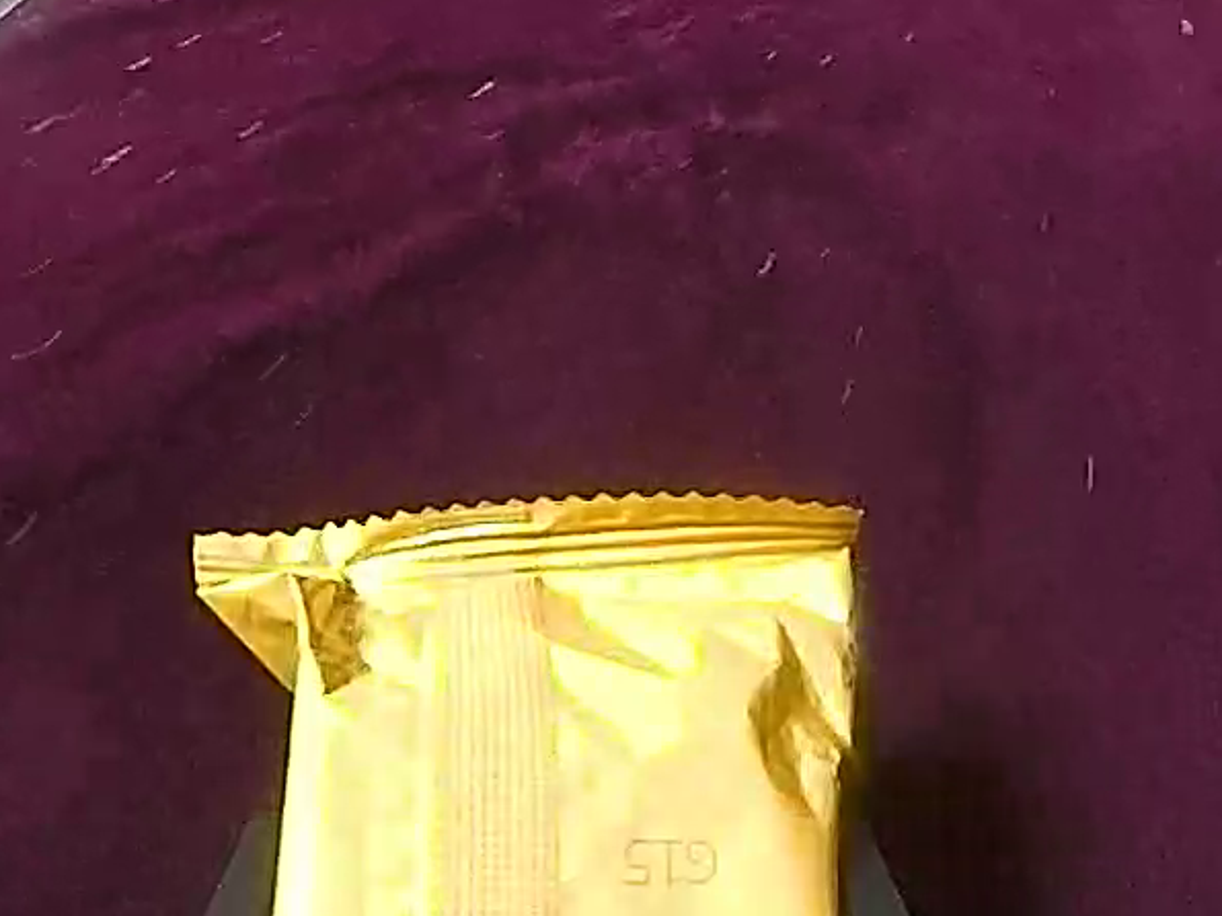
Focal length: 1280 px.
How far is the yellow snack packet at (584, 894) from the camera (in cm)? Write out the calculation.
Physical size ~ 4.6 cm
Edges: (276, 894), (836, 894)
Size in pixels = 836 - 276 = 560 px
Depth = focal length * physical size / size in pixels = 1280 * 4.6 / 560 = 10.5 cm
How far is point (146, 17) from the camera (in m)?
0.366
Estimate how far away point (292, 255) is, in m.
0.265
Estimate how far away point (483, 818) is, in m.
0.102
